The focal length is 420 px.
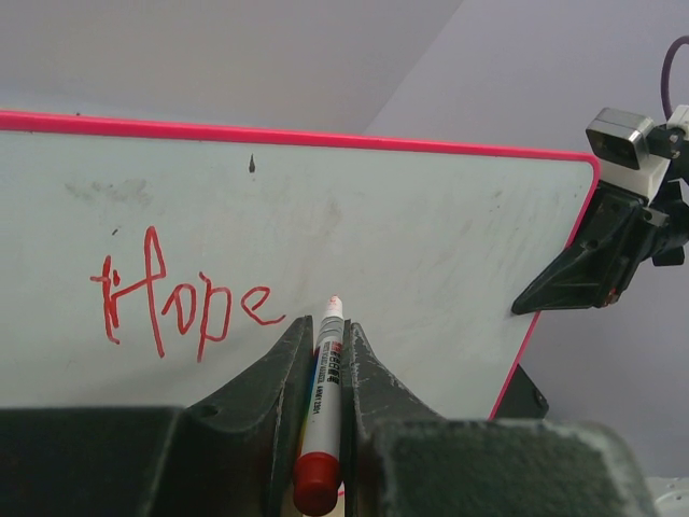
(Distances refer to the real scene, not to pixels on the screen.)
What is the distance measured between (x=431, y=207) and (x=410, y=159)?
36 millimetres

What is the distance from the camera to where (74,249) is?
6.50 inches

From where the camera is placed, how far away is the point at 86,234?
6.50 inches

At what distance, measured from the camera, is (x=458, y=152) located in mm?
243

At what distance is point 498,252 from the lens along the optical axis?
0.999 feet

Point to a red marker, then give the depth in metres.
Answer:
(326,373), 0.116 metres

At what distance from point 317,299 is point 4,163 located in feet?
0.490

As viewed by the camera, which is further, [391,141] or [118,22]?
[118,22]

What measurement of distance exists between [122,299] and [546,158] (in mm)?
270

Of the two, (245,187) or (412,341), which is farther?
(412,341)

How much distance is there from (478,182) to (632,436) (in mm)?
689

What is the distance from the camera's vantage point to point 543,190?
298 mm

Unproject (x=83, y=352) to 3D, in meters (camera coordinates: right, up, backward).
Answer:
(-0.120, -0.041, -0.185)

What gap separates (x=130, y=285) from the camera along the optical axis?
183 millimetres

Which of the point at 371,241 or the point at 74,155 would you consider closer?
the point at 74,155

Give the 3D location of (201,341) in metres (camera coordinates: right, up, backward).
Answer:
(-0.077, -0.041, -0.214)

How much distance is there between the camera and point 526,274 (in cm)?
33.5

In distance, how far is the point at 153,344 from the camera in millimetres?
201
